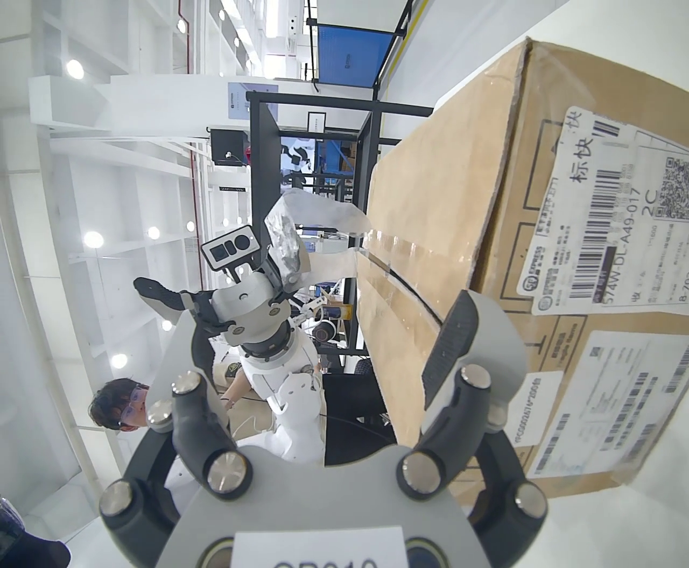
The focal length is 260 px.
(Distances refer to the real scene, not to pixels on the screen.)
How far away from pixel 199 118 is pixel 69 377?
340.7 centimetres

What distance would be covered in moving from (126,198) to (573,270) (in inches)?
191.51

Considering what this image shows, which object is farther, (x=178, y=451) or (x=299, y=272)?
(x=299, y=272)

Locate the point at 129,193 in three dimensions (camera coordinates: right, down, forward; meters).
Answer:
(-2.974, -1.321, 3.646)

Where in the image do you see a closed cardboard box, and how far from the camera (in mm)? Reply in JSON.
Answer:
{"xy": [458, 188], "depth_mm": 124}

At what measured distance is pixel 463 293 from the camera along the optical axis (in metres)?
0.09

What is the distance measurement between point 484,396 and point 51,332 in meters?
4.30

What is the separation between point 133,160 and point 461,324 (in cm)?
482.1

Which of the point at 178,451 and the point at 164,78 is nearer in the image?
the point at 178,451

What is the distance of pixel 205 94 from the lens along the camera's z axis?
9.119 ft

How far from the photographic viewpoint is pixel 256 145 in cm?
69.8

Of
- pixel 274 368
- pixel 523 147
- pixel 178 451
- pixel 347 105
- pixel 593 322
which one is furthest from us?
pixel 347 105

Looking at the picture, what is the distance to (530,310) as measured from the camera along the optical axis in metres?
0.11

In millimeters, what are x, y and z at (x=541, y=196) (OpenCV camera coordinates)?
(82, -35, 99)

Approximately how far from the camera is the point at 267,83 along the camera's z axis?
274.6 centimetres

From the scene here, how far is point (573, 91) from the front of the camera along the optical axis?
86 mm

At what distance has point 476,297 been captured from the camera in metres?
0.09

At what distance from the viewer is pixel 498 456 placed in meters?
0.07
